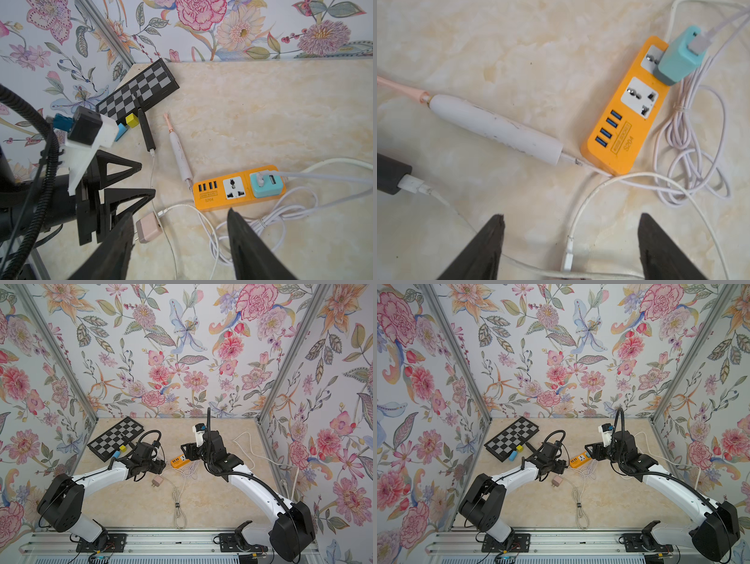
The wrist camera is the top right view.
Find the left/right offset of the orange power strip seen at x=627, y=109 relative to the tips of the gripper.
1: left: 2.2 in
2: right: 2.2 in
2: right: 2.2 in
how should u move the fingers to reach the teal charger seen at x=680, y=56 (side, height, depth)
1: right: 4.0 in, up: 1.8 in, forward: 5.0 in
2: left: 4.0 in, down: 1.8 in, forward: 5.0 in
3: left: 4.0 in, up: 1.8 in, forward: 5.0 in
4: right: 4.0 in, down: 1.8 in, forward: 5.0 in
1: right: 4.0 in, up: 1.8 in, forward: 5.0 in
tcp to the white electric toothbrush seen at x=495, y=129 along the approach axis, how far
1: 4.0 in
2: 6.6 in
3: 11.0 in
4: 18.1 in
1: 4.0 in
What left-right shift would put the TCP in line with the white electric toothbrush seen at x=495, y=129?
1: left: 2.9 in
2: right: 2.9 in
1: left: 2.9 in
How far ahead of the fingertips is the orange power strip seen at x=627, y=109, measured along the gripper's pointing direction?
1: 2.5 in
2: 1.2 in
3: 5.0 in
3: 5.0 in
